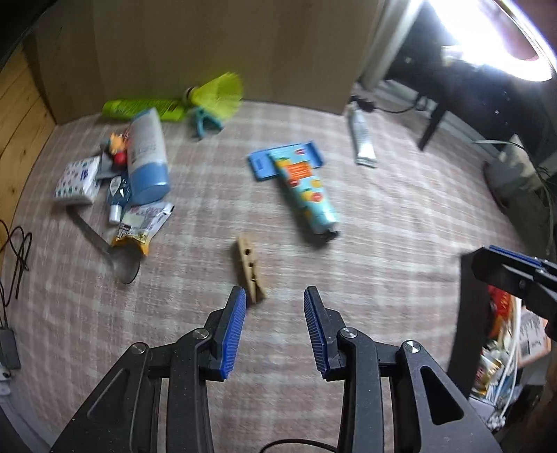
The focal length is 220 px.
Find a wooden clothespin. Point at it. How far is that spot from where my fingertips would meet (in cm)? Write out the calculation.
Where the fingertips would meet: at (276, 290), depth ≈ 13.1 cm
Wooden clothespin: at (250, 268), depth ≈ 18.3 cm
Forward = object depth − fingertip depth = 18.3 − 13.1 = 5.2 cm
Right of the fingertips ≈ -2.3 cm
Down from the fingertips ≈ -0.5 cm
Straight-line distance = √(forward² + right² + down²) = √(5.2² + (-2.3)² + (-0.5)²) = 5.7 cm
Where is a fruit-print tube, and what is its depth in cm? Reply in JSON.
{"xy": [303, 188], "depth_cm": 20.7}
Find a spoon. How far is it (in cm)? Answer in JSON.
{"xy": [126, 264], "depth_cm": 17.8}
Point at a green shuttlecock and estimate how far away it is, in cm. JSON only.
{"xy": [219, 92], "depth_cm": 22.7}
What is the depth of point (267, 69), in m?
0.211
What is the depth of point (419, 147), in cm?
28.7
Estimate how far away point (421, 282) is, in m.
0.210
